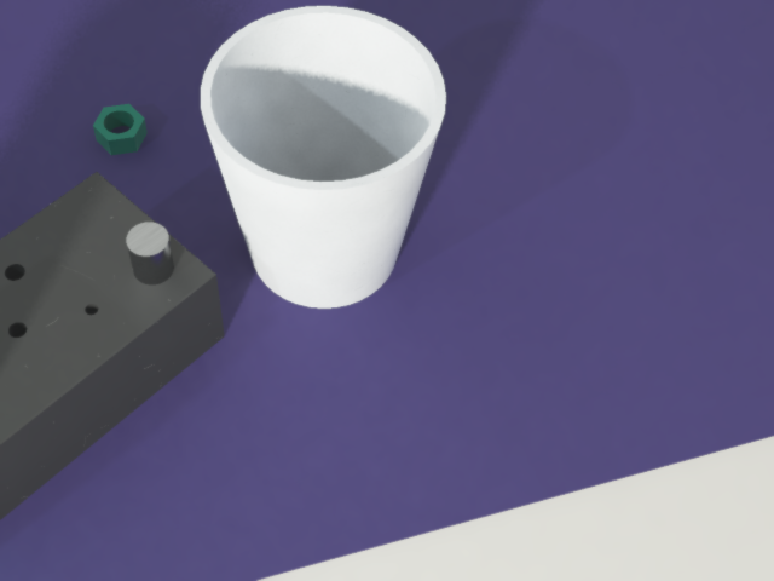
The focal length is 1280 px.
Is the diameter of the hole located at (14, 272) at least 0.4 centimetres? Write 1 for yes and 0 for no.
1
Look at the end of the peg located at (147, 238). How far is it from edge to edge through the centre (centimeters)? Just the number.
1.2
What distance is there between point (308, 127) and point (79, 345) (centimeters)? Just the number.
11.1
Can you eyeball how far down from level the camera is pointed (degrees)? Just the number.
56
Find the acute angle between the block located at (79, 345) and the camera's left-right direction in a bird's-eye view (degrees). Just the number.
47
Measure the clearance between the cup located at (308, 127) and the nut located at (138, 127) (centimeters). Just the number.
5.3
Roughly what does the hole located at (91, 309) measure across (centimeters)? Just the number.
0.4
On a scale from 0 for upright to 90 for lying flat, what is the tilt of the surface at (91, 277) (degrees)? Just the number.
90
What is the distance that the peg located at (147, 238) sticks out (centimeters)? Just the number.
1.5
